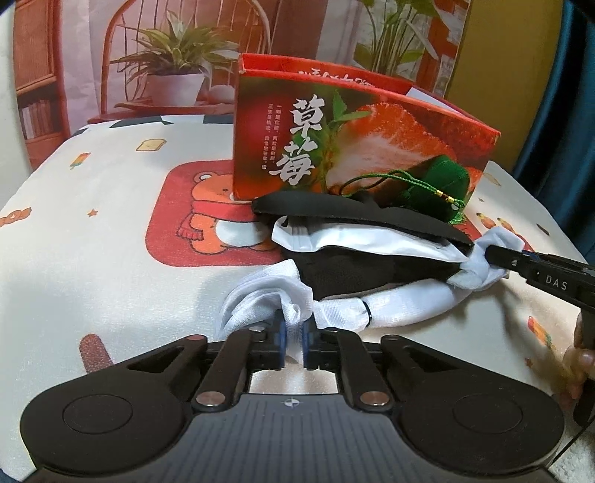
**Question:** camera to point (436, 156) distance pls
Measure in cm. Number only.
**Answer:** 27

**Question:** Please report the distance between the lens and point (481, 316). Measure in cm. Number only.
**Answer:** 21

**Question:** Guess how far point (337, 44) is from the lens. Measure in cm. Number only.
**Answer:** 50

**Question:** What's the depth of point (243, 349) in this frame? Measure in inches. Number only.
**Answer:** 3

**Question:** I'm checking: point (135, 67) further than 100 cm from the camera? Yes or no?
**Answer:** No

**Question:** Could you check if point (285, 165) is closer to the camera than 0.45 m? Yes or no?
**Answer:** Yes

